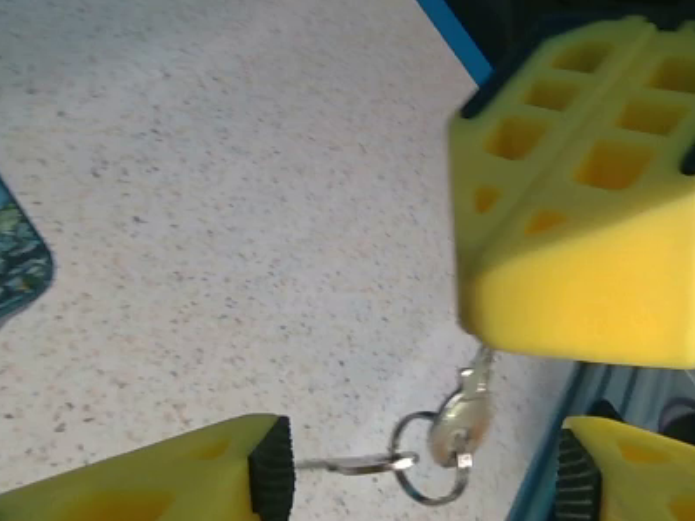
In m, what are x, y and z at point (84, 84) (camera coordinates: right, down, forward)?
(-0.143, -0.097, 0.378)

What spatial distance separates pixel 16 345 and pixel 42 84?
140 millimetres

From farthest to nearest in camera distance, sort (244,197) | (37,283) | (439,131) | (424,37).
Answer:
(424,37) > (439,131) > (244,197) > (37,283)

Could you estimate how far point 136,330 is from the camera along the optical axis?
1.136ft

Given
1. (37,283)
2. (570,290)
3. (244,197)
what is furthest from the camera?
(244,197)

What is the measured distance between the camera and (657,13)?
12.1 centimetres

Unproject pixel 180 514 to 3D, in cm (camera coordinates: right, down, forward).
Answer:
(-1.6, 2.4, 6.9)

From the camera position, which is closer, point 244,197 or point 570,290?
point 570,290

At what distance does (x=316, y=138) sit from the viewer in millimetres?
476

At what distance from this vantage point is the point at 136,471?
77 millimetres

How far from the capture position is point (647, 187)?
0.305 feet

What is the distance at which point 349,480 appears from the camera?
388mm

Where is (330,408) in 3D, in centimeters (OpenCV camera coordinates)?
(-0.9, 8.4, 39.7)

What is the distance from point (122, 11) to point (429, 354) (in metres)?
0.29

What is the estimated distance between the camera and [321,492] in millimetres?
375

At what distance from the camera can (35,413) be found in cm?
30.6

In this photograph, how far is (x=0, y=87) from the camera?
1.143ft

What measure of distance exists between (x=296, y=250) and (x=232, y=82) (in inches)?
4.73

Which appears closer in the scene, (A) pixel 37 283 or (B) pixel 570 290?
(B) pixel 570 290

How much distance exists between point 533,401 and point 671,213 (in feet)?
1.47

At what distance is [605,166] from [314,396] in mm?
310

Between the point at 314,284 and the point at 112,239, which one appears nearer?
the point at 112,239

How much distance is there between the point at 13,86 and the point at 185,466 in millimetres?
332
